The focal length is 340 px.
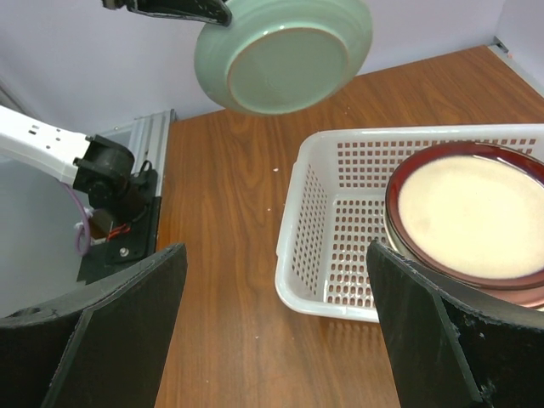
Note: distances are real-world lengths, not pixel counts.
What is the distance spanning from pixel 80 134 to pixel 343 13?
39.5 cm

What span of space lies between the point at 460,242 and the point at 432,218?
40 millimetres

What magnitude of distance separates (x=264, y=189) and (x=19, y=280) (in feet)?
1.435

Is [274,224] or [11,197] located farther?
[11,197]

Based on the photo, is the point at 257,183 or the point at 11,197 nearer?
the point at 257,183

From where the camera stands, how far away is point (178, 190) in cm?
61.7

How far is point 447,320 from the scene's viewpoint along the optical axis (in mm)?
78

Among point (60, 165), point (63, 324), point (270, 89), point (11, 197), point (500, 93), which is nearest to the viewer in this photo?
point (63, 324)

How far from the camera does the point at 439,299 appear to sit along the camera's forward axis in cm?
8.3

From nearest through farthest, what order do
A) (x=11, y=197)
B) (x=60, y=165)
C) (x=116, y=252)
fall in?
(x=60, y=165), (x=116, y=252), (x=11, y=197)

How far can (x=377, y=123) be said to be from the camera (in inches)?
24.37

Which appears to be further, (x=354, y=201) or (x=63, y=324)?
(x=354, y=201)

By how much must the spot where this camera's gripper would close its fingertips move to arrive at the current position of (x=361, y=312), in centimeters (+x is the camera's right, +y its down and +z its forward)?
(7.9, 7.9, 16.4)

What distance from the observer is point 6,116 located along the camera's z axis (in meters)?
0.434

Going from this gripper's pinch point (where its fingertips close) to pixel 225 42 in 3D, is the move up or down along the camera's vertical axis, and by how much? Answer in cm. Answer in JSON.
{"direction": "up", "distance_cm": 17.4}

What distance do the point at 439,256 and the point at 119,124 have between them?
0.735 metres

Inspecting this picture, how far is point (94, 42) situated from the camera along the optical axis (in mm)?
638

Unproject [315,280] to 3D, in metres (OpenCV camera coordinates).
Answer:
(0.048, 0.091, 0.431)

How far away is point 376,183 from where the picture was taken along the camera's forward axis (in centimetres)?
50.7

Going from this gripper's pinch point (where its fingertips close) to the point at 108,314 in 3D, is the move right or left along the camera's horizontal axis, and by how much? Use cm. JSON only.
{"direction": "left", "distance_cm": 4.0}

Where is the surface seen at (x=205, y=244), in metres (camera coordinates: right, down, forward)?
(-0.117, 0.056, 0.532)

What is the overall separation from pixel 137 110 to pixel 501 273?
0.755 m

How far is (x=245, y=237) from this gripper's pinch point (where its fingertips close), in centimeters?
37.9

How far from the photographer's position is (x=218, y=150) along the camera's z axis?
0.661 metres

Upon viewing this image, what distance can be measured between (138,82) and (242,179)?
34.1 centimetres

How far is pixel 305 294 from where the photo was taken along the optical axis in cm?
38.8

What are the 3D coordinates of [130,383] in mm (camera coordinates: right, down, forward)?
(-42, 49, 93)
